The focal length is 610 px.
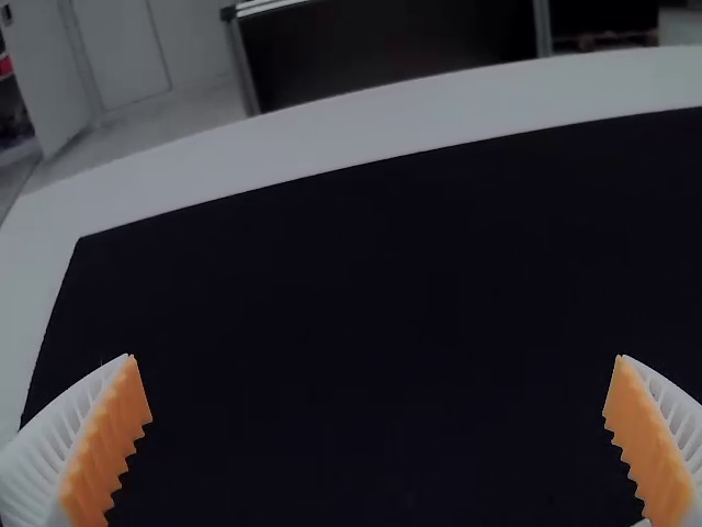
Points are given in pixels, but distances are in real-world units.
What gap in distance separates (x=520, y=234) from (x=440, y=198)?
102 mm

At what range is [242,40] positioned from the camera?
1.325 meters

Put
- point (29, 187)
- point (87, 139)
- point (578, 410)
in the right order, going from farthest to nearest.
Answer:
point (87, 139)
point (29, 187)
point (578, 410)

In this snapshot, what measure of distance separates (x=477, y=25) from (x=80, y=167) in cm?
231.1

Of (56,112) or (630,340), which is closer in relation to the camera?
(630,340)

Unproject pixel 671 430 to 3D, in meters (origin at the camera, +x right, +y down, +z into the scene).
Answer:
(0.058, 0.031, 0.104)

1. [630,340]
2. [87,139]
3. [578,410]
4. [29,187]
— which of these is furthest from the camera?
[87,139]

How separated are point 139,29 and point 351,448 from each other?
323.4cm

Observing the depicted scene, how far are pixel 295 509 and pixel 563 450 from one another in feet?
0.582

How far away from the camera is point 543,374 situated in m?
0.415

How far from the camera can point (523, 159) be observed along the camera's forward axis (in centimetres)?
64.3

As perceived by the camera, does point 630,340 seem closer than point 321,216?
Yes

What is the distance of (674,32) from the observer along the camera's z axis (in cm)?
304.3

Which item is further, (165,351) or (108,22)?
(108,22)

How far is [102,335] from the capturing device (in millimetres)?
523

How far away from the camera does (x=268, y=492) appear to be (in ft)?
1.223

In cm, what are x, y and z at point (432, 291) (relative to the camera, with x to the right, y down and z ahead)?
(4.1, 1.4, 50.2)

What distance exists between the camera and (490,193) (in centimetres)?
60.0

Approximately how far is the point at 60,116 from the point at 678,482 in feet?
11.543

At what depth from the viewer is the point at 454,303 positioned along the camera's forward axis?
0.486 m

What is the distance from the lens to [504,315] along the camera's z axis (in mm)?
467

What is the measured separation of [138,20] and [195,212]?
9.349 feet

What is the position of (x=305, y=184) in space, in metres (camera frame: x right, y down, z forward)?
(-0.087, -0.100, 0.669)
